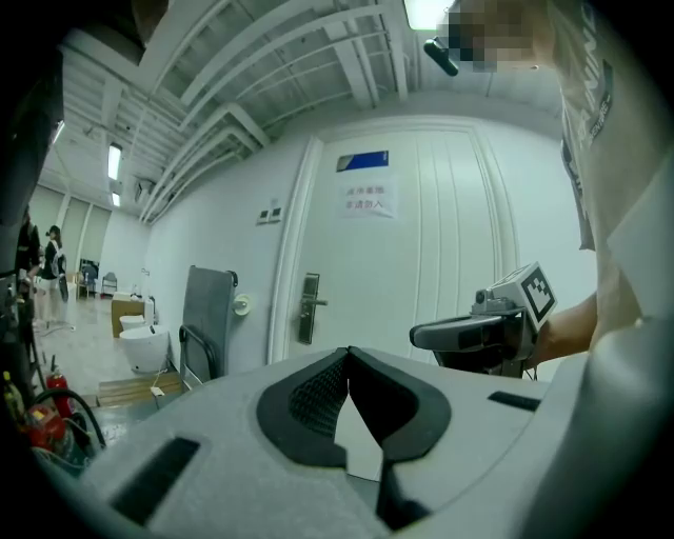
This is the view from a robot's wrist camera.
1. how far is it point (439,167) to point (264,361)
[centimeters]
138.0 cm
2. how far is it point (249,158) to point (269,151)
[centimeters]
28.6 cm
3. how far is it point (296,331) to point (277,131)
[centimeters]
164.3 cm
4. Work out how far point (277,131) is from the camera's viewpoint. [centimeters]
112.0 cm
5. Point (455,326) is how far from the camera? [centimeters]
14.5 cm
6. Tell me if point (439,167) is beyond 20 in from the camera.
yes
